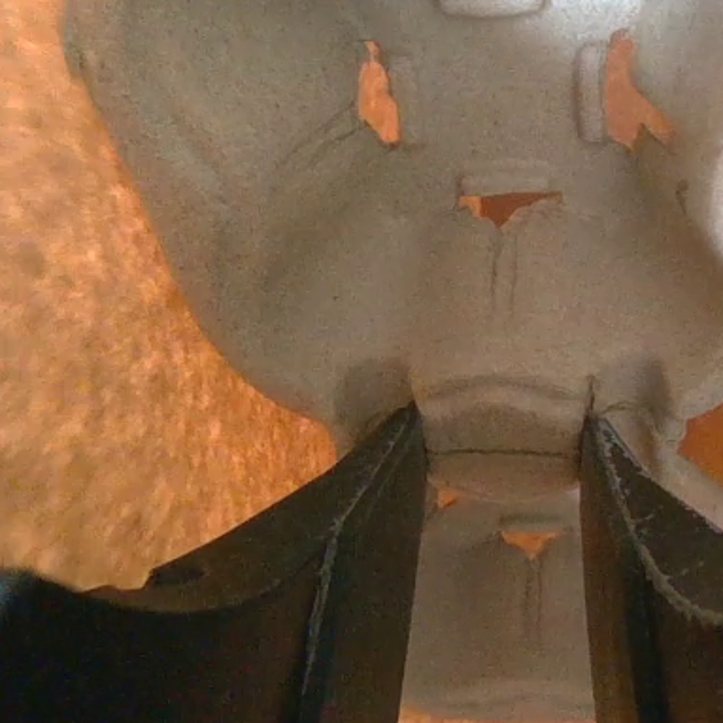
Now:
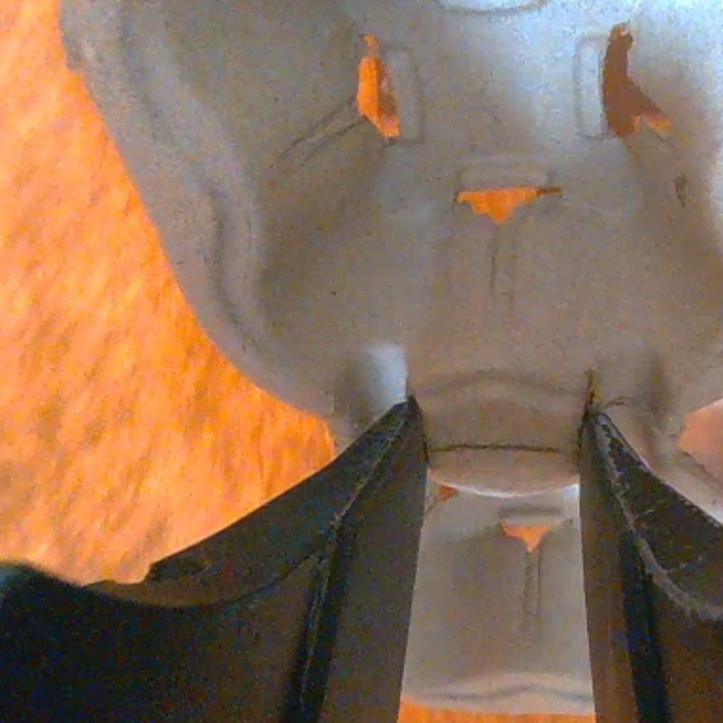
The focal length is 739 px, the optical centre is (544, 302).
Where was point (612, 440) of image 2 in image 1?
on the gripper
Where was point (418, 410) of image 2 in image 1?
moved
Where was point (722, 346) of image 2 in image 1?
moved
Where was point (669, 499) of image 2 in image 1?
on the gripper
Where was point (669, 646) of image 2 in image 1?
on the gripper
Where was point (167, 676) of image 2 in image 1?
on the gripper
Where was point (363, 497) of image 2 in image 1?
on the gripper
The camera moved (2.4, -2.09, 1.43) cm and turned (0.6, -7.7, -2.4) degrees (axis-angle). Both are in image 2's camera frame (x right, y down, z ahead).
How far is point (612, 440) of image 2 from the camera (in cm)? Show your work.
Same point in image 1: it moves with the camera, so can't triangulate
Depth by eye: about 11.9 cm
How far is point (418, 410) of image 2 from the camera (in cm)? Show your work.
Same point in image 1: it moved, so can't triangulate
Depth by eye: about 13.5 cm
